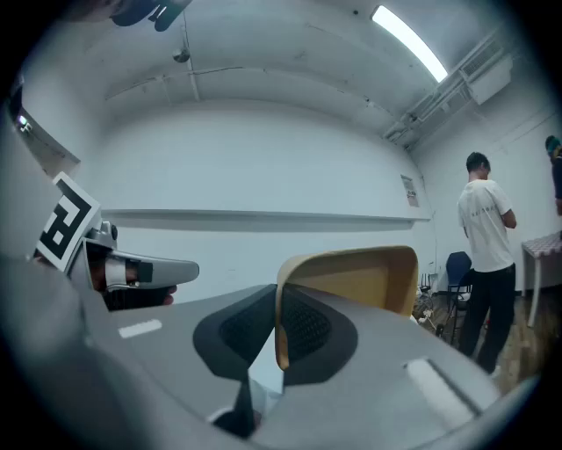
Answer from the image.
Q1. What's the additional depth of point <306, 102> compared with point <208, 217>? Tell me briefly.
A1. From the viewpoint, point <306, 102> is farther than point <208, 217> by approximately 1.0ft.

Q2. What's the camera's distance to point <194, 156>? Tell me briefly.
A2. From the lens, point <194, 156> is about 3.6ft away.

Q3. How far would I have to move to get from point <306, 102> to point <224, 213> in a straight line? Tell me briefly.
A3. The direct distance between point <306, 102> and point <224, 213> works out to 6.1ft.

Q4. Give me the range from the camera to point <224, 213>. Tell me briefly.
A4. From the lens, point <224, 213> is about 3.7ft away.

